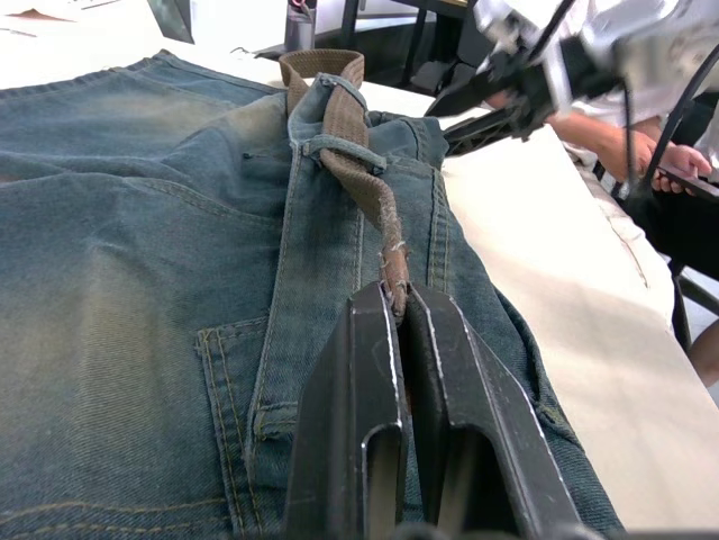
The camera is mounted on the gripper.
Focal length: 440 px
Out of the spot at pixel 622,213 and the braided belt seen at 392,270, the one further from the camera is the spot at pixel 622,213.
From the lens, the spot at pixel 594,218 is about 370 mm away.
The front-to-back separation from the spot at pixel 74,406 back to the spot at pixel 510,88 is 159 mm.
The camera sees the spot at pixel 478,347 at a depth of 70 mm.
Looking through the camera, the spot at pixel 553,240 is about 331 mm away.
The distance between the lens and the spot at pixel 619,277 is 308 mm.
